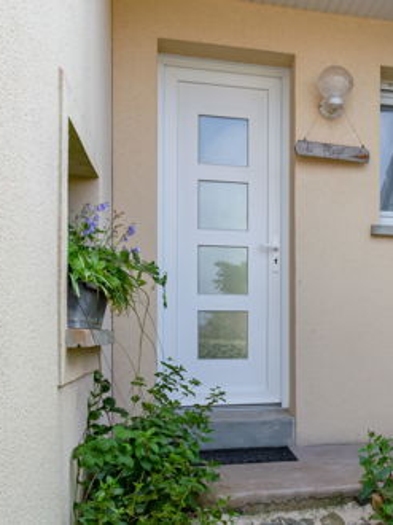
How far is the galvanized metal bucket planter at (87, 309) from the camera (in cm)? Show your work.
Edges: (85, 283), (85, 329)
True size ≈ 14.3 cm
Size in pixels = 329 − 283 = 46 px
Focal length ≈ 530 px
Distance = focal length × true size ÷ size in pixels = 530 × 14.3 ÷ 46 = 164.8 cm
